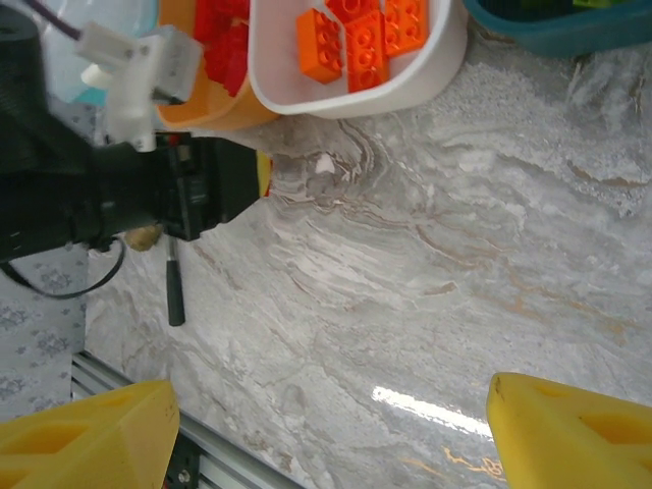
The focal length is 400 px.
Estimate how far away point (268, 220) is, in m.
0.40
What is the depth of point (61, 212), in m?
0.21
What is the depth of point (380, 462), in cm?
31.0
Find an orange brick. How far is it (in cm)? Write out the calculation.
Location: (318, 33)
Endpoints: (299, 47), (341, 44)
Apparent size = sqrt((341 - 299)^2 + (47 - 44)^2) = 42 px
True size: about 3.5 cm
Depth = focal length * true size / apparent size = 400 * 3.5 / 42 = 33.3 cm
